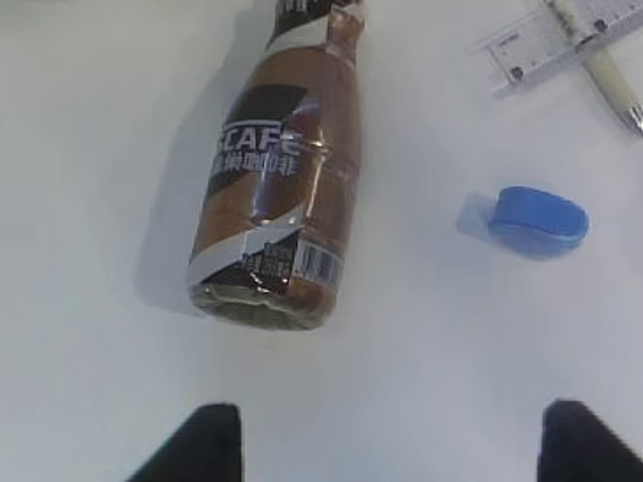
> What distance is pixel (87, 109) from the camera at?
about 384 millimetres
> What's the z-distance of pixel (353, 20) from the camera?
about 366 millimetres
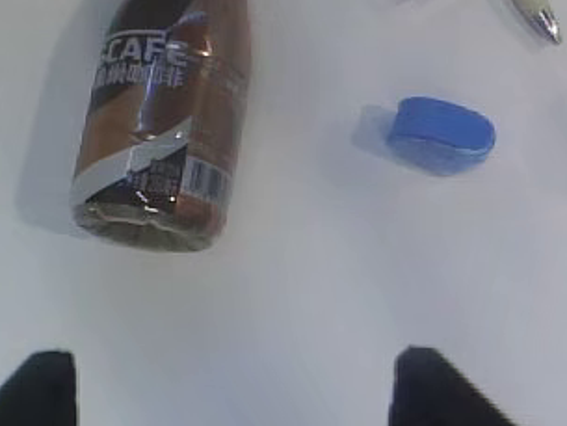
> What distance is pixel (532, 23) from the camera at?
about 412 millimetres
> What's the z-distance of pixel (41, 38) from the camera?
about 374 millimetres
